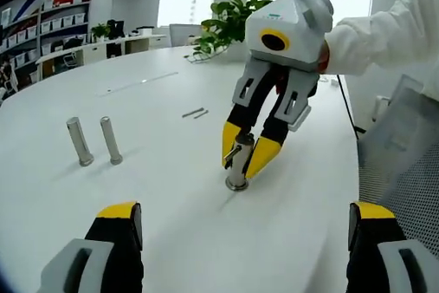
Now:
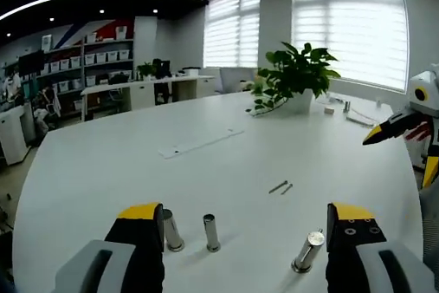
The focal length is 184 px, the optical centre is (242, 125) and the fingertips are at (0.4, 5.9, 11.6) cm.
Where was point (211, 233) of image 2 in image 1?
[111, 143]
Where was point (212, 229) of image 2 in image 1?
[110, 137]
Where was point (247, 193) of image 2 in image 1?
[161, 117]
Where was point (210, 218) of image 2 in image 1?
[107, 119]
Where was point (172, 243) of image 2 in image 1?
[83, 158]
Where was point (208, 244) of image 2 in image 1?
[110, 156]
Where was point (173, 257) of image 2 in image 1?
[82, 170]
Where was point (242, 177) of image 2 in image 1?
[161, 105]
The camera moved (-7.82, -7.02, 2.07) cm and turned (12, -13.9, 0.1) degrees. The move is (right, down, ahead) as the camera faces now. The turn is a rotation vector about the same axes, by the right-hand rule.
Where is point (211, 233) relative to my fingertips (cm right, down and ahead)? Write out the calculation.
In image 1: (111, 143)
Lens distortion: too large to triangulate
Estimated depth ≈ 18.8 cm
Right of the camera ≈ -3.6 cm
Down from the camera ≈ 12.8 cm
Offset = (right, down, depth) − fingertips = (-3.6, 12.8, 18.8) − (0.4, 5.9, 11.6) = (-4.0, 6.9, 7.2) cm
Between the fingers? no
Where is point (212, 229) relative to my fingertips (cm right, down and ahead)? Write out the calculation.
In image 1: (110, 137)
Lens distortion: too large to triangulate
Estimated depth ≈ 18.6 cm
Right of the camera ≈ -3.4 cm
Down from the camera ≈ 12.0 cm
Offset = (right, down, depth) − fingertips = (-3.4, 12.0, 18.6) − (0.4, 5.9, 11.6) = (-3.8, 6.1, 7.0) cm
Between the fingers? no
